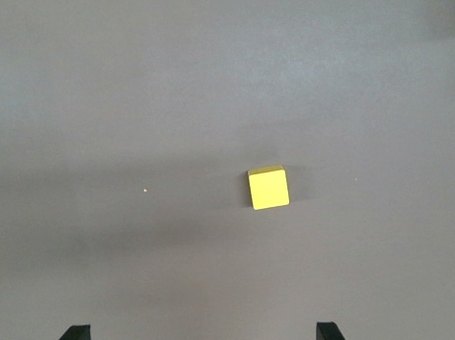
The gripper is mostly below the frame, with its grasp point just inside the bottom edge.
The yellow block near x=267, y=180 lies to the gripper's right.
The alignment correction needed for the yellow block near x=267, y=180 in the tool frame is 6.6 cm right and 3.3 cm up.
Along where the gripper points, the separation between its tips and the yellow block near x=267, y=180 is 36.2 cm.
